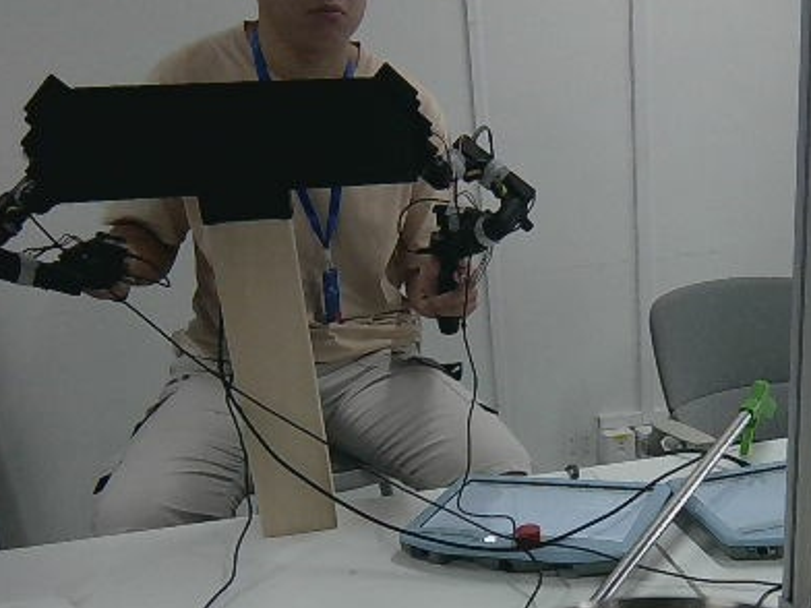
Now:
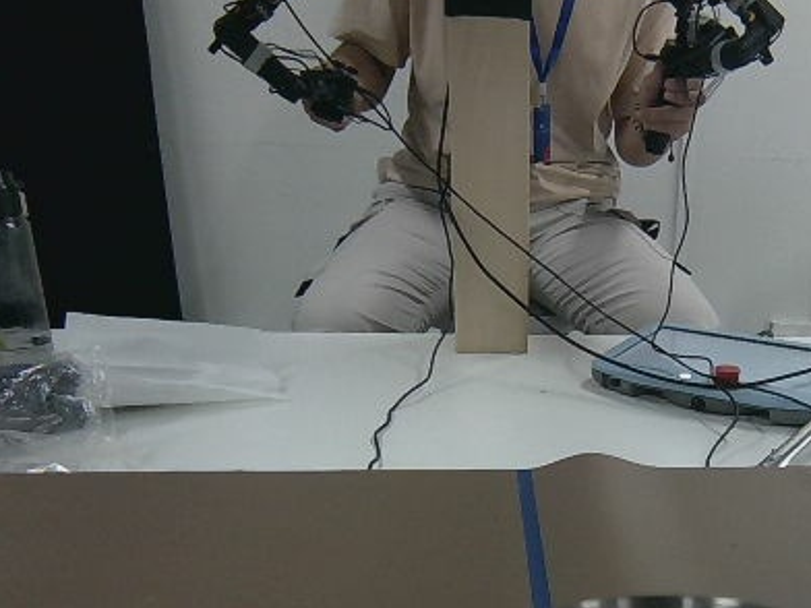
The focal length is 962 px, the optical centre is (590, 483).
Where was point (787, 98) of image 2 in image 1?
[583, 203]
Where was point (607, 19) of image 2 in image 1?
[377, 189]
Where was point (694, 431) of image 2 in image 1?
[502, 597]
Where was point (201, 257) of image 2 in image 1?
[3, 435]
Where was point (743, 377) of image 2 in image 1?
[545, 534]
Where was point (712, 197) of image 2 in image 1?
[523, 307]
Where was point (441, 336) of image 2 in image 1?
[248, 519]
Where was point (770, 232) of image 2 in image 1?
[584, 333]
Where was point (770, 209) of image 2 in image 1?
[580, 312]
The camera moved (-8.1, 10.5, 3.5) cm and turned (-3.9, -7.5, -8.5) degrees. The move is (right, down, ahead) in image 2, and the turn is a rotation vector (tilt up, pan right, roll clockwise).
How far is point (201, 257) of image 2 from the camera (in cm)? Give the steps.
In image 1: (3, 435)
Lens distortion: small
Corrected for the turn = (3, 435) rotated by (3.9, 7.5, 8.5) degrees = (177, 302)
Parallax in y = 302 - 257 = 45 px
Pixels from centre = 302 - 483 = -181 px
Depth = (focal length × move down - pixels from centre × move ahead) / parallax = (962 × 10.5 - (-181) × 3.5) / 45 = (10101 - (-633.5)) / 45 = 10734.5 / 45 = 238.5 cm
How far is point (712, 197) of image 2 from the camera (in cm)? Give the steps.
In image 1: (523, 307)
Lens distortion: small
Corrected for the turn = (523, 307) rotated by (3.9, 7.5, 8.5) degrees = (681, 240)
Parallax in y = 240 - 197 = 43 px
Pixels from centre = 240 - 483 = -243 px
Depth = (focal length × move down - pixels from centre × move ahead) / parallax = (962 × 10.5 - (-243) × 3.5) / 43 = (10101 - (-850.5)) / 43 = 10951.5 / 43 = 254.7 cm
